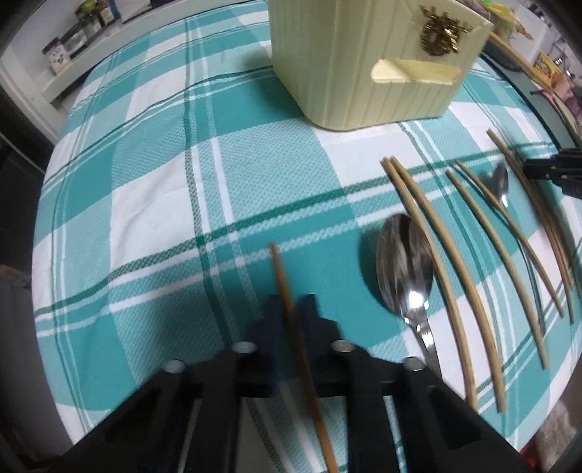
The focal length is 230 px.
Do you see a large spoon anywhere? Reply YES or NO.
YES
At which pixel can you see a cream utensil holder, and how far away, in mm? If something is missing from the image, reply 'N/A'.
(351, 59), 101 millimetres
Locate the lone wooden chopstick with one point. If something is missing from the image, reply 'N/A'.
(279, 268)
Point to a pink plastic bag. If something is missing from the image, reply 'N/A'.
N/A
